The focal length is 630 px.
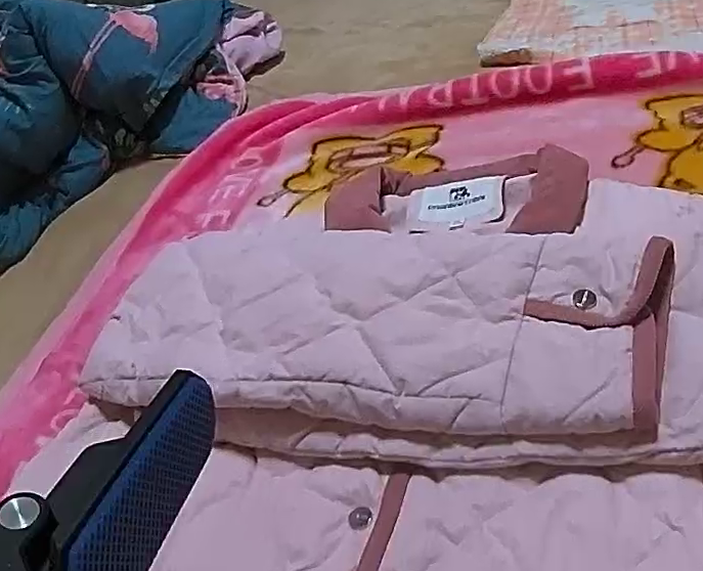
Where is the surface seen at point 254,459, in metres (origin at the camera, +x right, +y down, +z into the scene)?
(-0.066, 0.113, 0.396)

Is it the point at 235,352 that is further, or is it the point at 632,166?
the point at 632,166

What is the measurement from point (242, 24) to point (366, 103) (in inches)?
20.08

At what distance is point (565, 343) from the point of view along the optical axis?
0.327 meters

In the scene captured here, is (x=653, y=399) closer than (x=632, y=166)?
Yes

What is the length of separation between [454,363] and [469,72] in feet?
2.128

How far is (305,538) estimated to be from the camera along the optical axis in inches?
13.15

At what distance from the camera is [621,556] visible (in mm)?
264

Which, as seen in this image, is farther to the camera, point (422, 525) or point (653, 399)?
point (422, 525)

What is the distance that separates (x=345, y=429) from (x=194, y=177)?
0.548 metres

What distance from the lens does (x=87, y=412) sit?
0.470 meters

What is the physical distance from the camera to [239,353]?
403mm

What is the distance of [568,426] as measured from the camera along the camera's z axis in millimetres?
298

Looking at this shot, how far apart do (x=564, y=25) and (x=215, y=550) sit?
893 mm

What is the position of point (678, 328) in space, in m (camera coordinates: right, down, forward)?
(0.186, 0.029, 0.325)

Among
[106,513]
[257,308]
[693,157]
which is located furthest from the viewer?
[693,157]

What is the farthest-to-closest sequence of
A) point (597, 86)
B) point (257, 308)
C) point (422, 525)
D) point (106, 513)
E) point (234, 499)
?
point (597, 86) → point (257, 308) → point (234, 499) → point (422, 525) → point (106, 513)

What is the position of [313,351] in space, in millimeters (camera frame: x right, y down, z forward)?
(-23, 40, 376)

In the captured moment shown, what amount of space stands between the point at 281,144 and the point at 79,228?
1.131 feet

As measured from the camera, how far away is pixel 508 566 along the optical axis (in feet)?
0.923

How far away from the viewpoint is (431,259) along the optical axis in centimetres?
40.8

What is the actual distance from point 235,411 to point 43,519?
1.063 ft

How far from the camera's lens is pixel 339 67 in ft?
3.446
